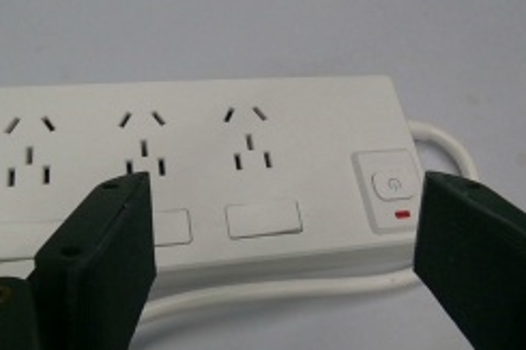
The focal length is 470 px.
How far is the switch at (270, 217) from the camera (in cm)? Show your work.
Physical size ~ 2.8 cm
Edge pixels: (229, 222), (299, 215)
Size in pixels = sqrt((299 - 229)**2 + (222 - 215)**2) = 70 px
Depth = focal length * physical size / size in pixels = 470 * 2.8 / 70 = 18.8 cm
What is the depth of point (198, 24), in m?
0.25
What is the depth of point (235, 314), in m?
0.19
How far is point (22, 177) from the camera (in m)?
0.18
